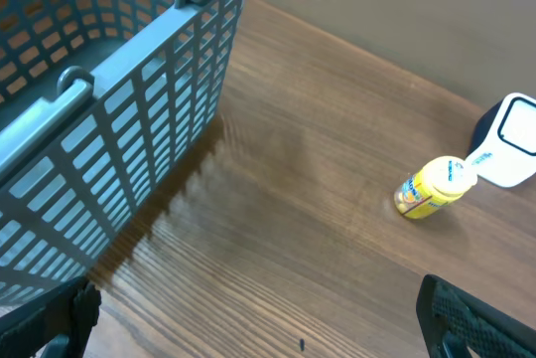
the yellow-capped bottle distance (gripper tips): 38.3 cm
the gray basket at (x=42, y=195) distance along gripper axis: 10.2 cm
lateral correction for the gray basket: Left
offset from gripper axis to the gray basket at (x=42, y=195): Left by 13.3 cm and down by 2.3 cm
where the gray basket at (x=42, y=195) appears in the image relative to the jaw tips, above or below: Above
